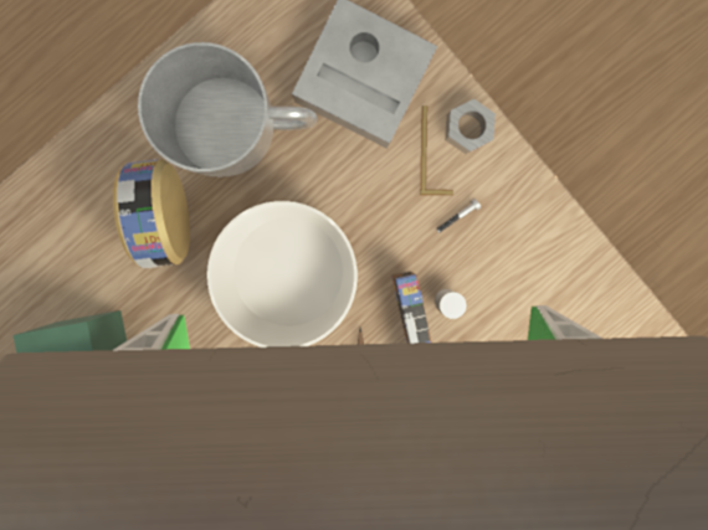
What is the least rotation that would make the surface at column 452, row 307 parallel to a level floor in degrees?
0°.
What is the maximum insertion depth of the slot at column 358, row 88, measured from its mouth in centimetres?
0.9 cm.
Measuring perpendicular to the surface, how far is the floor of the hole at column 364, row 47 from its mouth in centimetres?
2.4 cm.
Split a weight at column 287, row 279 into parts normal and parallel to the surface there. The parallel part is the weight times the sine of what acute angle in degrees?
0°.
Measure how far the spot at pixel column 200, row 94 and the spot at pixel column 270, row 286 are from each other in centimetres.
17.6 cm.
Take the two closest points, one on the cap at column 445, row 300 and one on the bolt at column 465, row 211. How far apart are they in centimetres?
5.0 cm.
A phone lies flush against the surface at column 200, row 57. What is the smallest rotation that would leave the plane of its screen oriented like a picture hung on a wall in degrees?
1°.
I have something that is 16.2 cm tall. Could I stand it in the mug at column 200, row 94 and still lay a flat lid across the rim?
No.
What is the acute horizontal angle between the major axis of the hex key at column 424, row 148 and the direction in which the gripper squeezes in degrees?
88°.
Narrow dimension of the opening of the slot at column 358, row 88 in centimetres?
1.2 cm.
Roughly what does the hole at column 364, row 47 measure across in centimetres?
2.5 cm.
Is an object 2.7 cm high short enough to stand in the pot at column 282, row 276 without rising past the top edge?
Yes.
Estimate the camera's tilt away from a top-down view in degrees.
3°.
